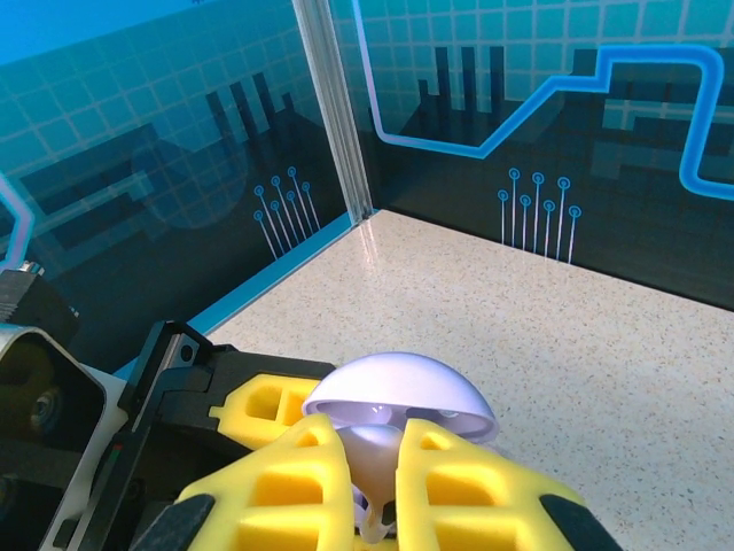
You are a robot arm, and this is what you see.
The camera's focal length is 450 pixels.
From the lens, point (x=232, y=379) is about 13.7 cm away.
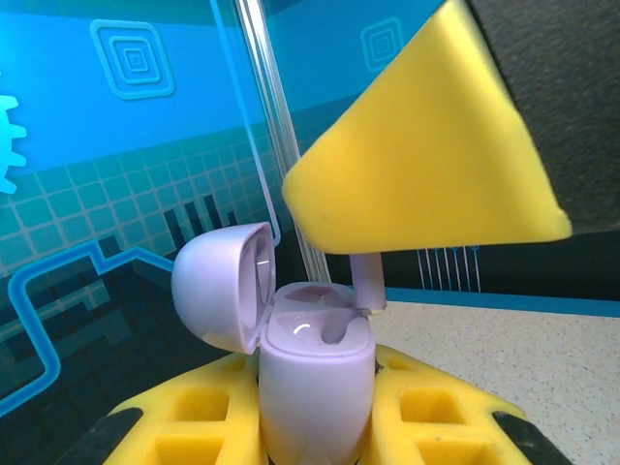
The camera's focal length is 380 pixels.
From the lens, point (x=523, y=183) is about 4.8 cm away.
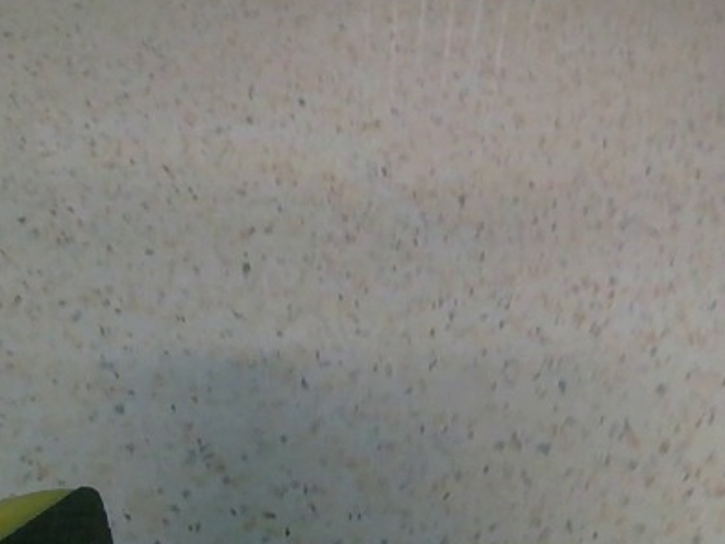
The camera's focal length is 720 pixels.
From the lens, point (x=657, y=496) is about 22.3 cm away.
